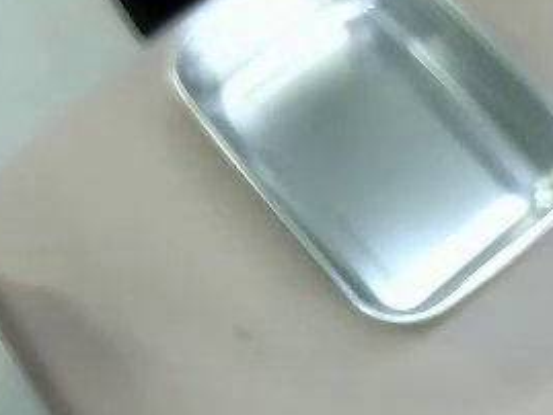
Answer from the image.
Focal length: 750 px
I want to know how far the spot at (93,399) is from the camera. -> ~369 millimetres
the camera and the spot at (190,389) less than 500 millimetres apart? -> yes
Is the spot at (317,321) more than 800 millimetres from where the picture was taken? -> no
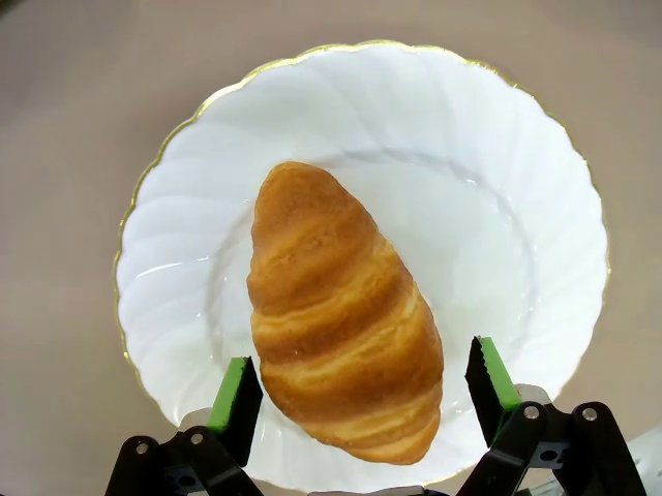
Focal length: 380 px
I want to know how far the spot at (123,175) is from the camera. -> ~134 millimetres
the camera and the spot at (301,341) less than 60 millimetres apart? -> no
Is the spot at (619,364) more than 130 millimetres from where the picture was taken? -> yes
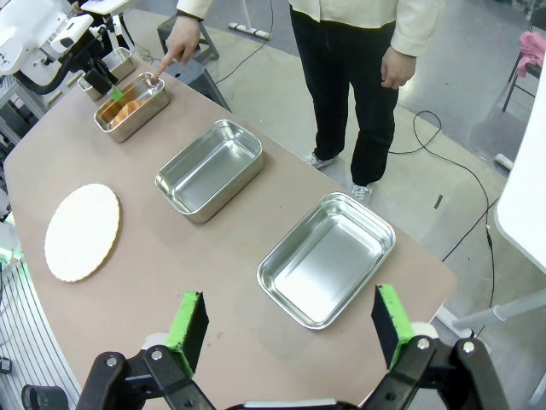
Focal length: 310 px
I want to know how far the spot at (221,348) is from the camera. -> ~431 millimetres
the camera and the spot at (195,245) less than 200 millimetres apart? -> no
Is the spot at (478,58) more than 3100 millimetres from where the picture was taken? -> no
